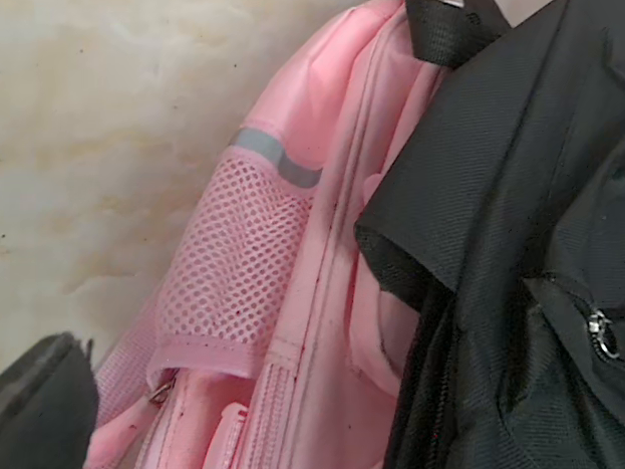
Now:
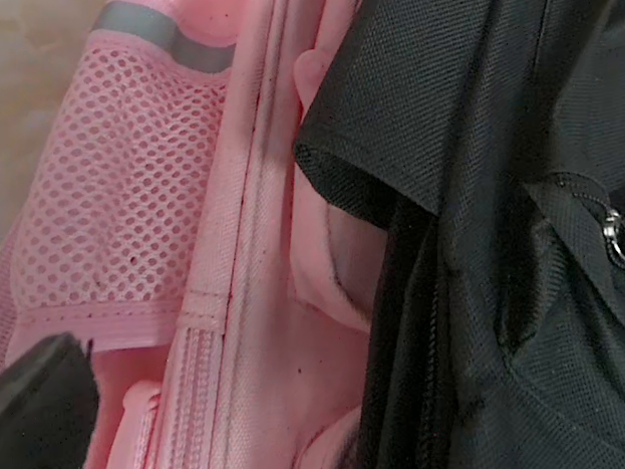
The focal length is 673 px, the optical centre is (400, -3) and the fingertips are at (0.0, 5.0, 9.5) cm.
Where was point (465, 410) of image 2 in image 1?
[460, 433]
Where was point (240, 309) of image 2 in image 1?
[309, 360]
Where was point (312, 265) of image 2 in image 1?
[365, 338]
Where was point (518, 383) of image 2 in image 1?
[512, 438]
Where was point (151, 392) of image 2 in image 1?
[241, 408]
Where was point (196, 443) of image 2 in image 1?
[268, 451]
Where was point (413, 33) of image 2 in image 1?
[446, 159]
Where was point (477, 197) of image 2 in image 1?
[487, 285]
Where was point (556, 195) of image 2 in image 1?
[547, 288]
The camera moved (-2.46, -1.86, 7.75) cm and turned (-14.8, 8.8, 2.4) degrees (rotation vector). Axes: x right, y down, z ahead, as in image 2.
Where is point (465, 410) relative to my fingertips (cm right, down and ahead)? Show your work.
Match in image 1: (460, 433)
Lens distortion: small
Without the rotation = (460, 433) rotated by (14.8, -8.8, -2.4) degrees = (368, 216)
Shift in y = 216 - 410 = -194 px
Pixels from centre = 216 - (-3) = 219 px
Depth = (focal length * move down - pixels from centre * move ahead) / shift = (673 * (-1.86) - 219 * 7.75) / (-194) = (-1251.78 - 1697.25) / (-194) = -2949.03 / (-194) = 15.2 cm
Right of the camera: about 1.5 cm
Down from the camera: about 8.7 cm
From the fingertips = (right, down, depth) - fingertips = (1.5, 8.7, 15.2) - (0.0, 5.0, 9.5) = (1.5, 3.7, 5.7) cm
Would the fingertips close on that exact spot? no
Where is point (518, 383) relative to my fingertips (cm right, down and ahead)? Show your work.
Match in image 1: (512, 438)
Lens distortion: small
Without the rotation = (512, 438) rotated by (14.8, -8.8, -2.4) degrees = (413, 215)
Shift in y = 215 - 383 = -168 px
Pixels from centre = 215 - (-3) = 218 px
Depth = (focal length * move down - pixels from centre * move ahead) / shift = (673 * (-1.86) - 218 * 7.75) / (-168) = (-1251.78 - 1689.5) / (-168) = -2941.28 / (-168) = 17.5 cm
Right of the camera: about 3.1 cm
Down from the camera: about 9.4 cm
From the fingertips = (right, down, depth) - fingertips = (3.1, 9.4, 17.5) - (0.0, 5.0, 9.5) = (3.1, 4.4, 8.0) cm
Would the fingertips close on that exact spot? no
